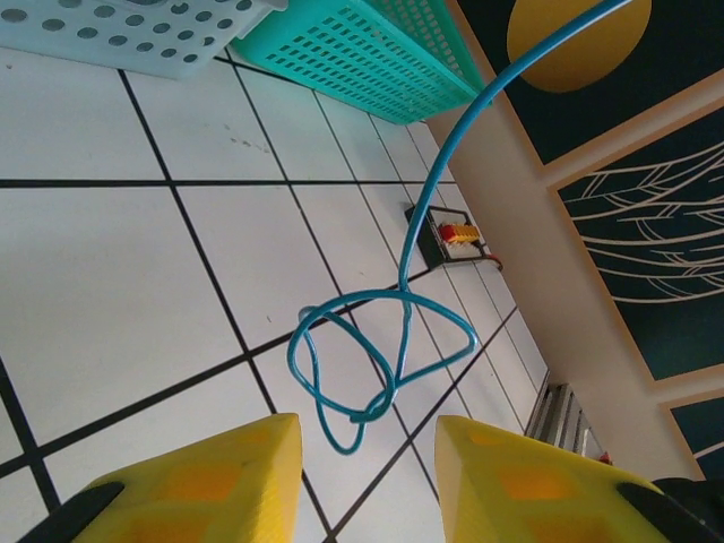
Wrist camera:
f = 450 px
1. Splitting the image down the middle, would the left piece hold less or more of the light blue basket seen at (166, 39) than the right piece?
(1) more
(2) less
1
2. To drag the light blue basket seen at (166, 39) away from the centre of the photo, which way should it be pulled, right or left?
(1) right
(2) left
2
